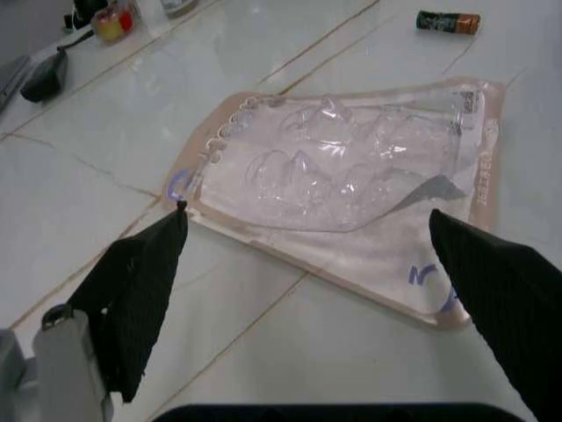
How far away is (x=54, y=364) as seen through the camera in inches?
2.39

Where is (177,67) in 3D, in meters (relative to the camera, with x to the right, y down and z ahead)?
(-0.112, -0.123, 0.322)

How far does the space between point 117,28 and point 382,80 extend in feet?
1.376

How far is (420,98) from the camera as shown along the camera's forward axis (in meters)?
0.186

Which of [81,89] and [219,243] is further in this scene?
[81,89]

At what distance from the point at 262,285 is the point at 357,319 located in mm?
49

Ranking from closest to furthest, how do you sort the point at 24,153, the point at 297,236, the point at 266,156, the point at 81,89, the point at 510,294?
the point at 510,294 < the point at 297,236 < the point at 266,156 < the point at 24,153 < the point at 81,89

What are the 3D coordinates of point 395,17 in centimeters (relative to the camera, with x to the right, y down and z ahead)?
(10.6, -12.9, 25.0)

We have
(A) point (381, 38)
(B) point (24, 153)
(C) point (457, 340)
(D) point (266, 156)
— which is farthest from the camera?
(B) point (24, 153)

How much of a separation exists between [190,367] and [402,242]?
0.112 meters

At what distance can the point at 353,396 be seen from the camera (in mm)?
110

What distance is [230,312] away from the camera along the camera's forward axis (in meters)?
0.144

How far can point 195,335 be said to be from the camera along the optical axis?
0.143m

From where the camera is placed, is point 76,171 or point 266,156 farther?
point 76,171

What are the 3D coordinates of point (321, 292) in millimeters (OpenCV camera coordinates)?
(22, 29, 136)

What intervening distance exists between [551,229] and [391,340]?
8.0cm

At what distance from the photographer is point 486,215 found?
133 mm

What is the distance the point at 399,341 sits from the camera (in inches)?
4.56

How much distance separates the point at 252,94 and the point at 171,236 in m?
0.165

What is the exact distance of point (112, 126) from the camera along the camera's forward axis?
0.954ft

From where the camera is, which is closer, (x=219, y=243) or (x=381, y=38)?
(x=219, y=243)

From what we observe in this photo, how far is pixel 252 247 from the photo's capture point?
161 millimetres
